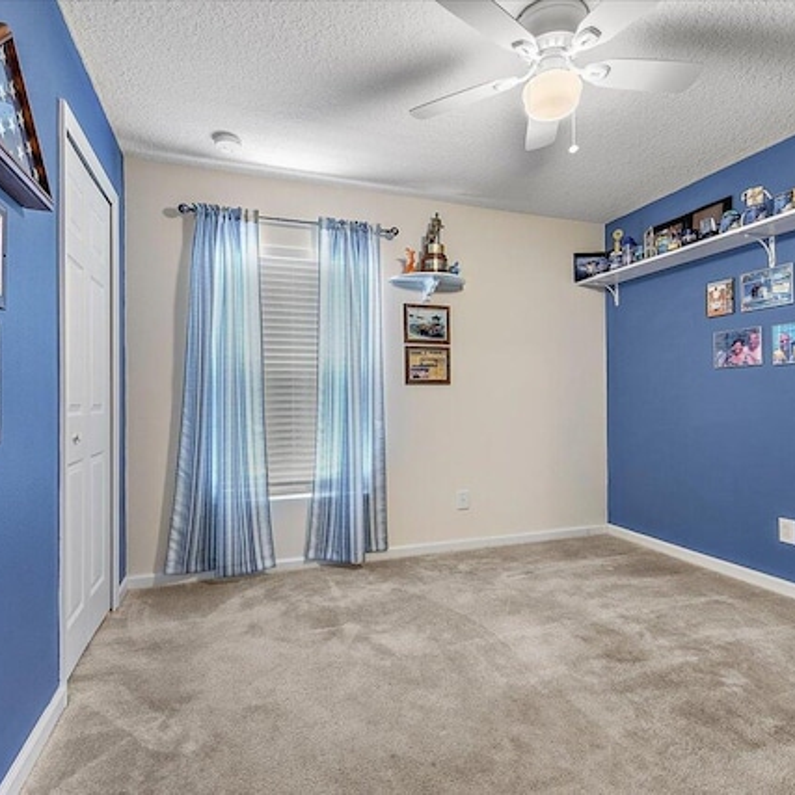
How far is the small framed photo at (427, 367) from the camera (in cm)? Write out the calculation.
Endpoints: (404, 365), (450, 365)
Actual span: about 32.8 cm
Span in the image = 450 - 404 = 46 px
Focal length: about 520 px
Depth = focal length * actual span / span in the image = 520 * 32.8 / 46 = 370.8 cm
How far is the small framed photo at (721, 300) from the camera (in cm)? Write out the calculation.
Endpoints: (720, 279), (720, 317)
Actual span: about 23.4 cm
Span in the image = 317 - 279 = 38 px
Depth = focal length * actual span / span in the image = 520 * 23.4 / 38 = 320.2 cm
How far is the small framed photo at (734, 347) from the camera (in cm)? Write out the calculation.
Endpoints: (712, 347), (762, 347)
Actual span: about 30.0 cm
Span in the image = 762 - 712 = 50 px
Depth = focal length * actual span / span in the image = 520 * 30.0 / 50 = 312.0 cm
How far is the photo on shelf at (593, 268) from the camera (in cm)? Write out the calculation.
Endpoints: (572, 266), (609, 266)
Actual span: about 29.1 cm
Span in the image = 609 - 572 = 37 px
Depth = focal length * actual span / span in the image = 520 * 29.1 / 37 = 409.0 cm
